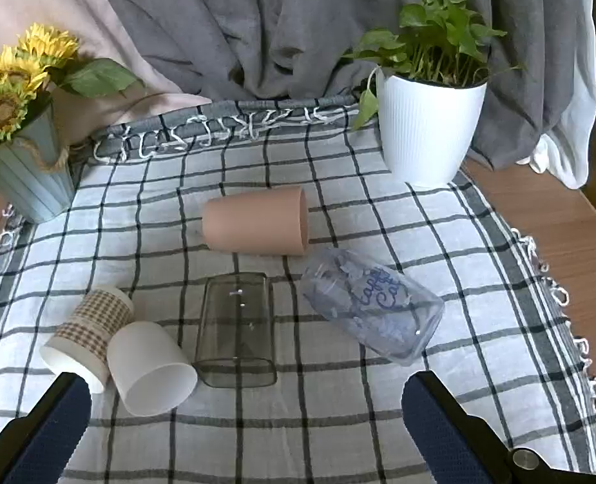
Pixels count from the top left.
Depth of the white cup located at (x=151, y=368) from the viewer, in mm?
283 mm
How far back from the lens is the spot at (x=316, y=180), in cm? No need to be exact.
53 cm
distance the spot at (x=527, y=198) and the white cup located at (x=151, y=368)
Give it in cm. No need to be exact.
52 cm
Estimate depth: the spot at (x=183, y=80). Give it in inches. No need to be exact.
25 in
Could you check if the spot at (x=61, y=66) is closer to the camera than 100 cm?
Yes
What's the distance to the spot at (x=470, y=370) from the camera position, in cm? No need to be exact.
34 cm
